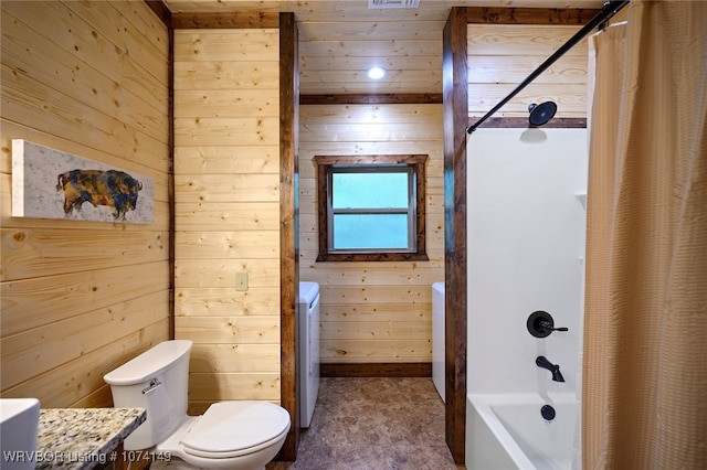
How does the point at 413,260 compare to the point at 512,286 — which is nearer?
the point at 512,286

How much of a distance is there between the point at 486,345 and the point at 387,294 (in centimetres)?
114

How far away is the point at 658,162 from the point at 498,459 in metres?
1.36

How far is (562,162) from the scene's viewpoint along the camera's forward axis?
1.69m

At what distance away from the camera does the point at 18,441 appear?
530 mm

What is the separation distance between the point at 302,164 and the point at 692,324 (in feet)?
8.42

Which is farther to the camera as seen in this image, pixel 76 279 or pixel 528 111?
pixel 528 111

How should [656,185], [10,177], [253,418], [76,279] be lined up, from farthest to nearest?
[253,418] → [76,279] → [10,177] → [656,185]

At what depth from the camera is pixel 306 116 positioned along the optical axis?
271cm

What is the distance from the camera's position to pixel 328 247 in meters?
2.81

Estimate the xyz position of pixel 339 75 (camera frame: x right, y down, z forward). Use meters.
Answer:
(-0.12, -1.35, 2.38)

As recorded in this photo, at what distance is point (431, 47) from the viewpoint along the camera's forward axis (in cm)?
205

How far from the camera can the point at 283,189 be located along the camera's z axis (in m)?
1.68

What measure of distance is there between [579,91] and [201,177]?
236 cm

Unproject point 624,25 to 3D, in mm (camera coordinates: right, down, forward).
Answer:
(741, -572, 768)

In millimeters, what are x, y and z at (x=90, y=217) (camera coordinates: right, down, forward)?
(-1065, -69, 1136)

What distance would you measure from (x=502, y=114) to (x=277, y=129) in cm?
136

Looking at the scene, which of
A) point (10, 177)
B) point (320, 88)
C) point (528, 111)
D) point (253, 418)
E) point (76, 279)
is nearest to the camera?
point (10, 177)

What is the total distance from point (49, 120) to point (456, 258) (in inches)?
74.4

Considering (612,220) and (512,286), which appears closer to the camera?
(612,220)

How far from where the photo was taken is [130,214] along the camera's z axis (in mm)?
1364

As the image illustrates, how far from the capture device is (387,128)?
2.71 m

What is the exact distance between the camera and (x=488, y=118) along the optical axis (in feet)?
5.50
